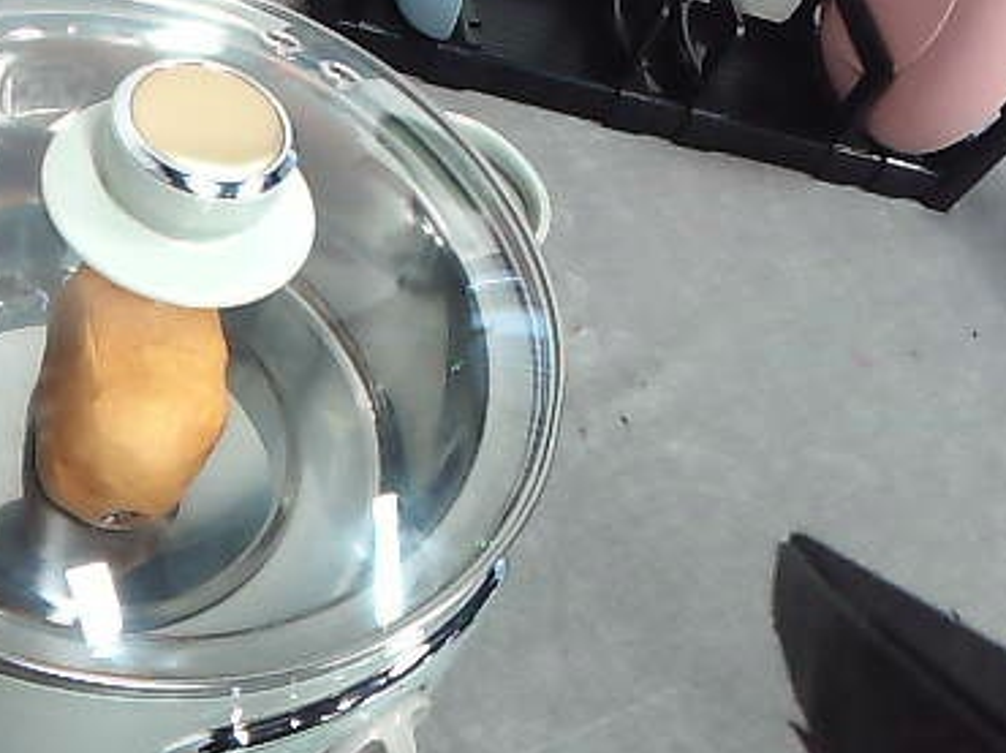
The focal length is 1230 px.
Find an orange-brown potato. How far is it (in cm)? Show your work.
Location: (131, 400)
Edges: (39, 385), (224, 425)
Apparent size = sqrt((224 - 39)^2 + (425 - 385)^2) = 189 px
Actual size: about 5.8 cm
Depth = focal length * actual size / apparent size = 1230 * 5.8 / 189 = 37.7 cm
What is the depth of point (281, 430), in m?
0.454
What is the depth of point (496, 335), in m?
0.384
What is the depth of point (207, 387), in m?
0.368
